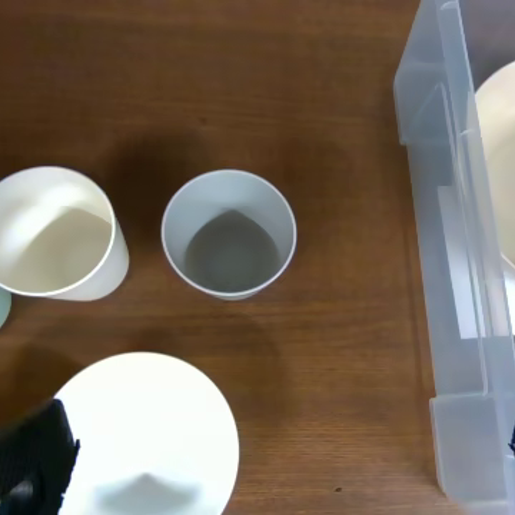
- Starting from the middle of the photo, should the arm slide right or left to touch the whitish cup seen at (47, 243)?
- Left
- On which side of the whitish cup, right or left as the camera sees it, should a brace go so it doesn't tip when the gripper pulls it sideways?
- Right
